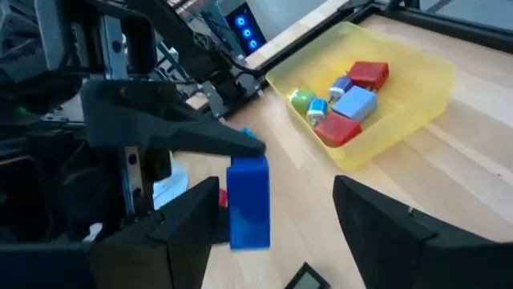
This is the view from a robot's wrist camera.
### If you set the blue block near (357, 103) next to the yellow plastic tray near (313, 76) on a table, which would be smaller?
blue block

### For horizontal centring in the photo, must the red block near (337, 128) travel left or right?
left

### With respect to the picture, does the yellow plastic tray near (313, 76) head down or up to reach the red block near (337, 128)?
down

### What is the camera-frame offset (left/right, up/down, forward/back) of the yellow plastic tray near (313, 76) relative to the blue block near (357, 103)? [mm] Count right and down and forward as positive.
(-37, -77, 140)

